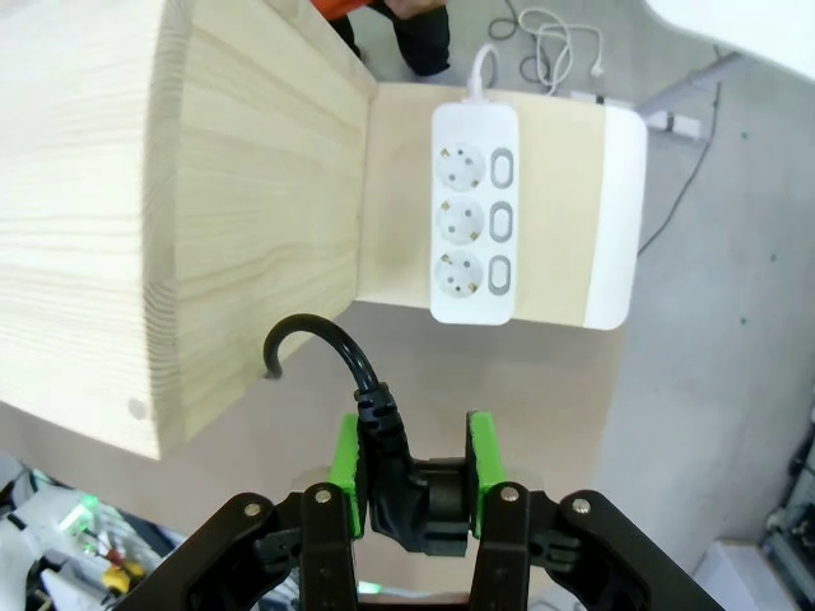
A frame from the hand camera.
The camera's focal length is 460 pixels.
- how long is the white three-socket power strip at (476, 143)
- About 18 centimetres.
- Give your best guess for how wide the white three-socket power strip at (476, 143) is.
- About 7 centimetres.
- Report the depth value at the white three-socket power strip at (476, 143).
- About 34 centimetres.
